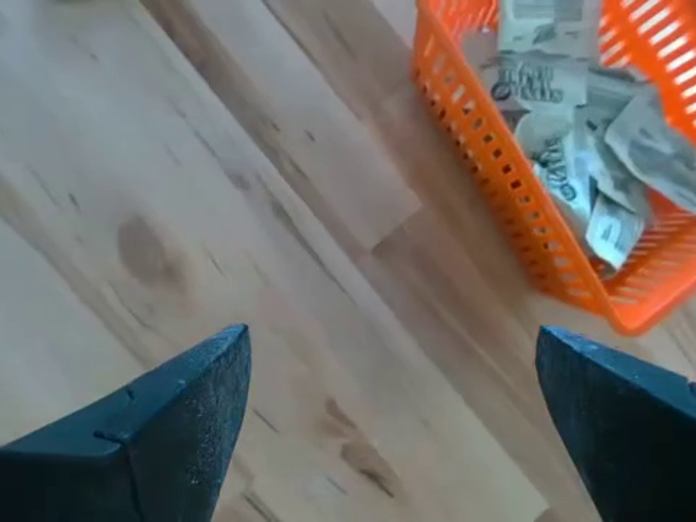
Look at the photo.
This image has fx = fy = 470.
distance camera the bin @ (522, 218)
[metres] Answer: 0.195
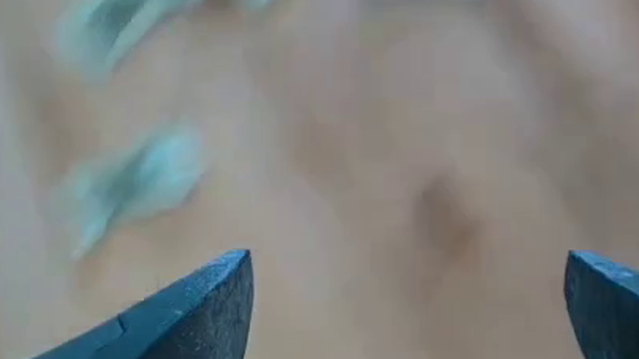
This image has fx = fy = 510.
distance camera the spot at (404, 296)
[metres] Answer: 0.210
